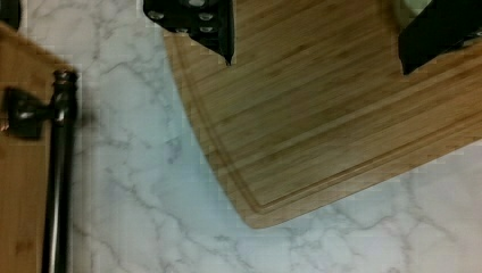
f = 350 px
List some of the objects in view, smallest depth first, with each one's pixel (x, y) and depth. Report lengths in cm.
- black metal handle: [64, 102], 35.4 cm
- wooden cutting board: [24, 65], 38.0 cm
- wooden cutting board: [315, 107], 39.0 cm

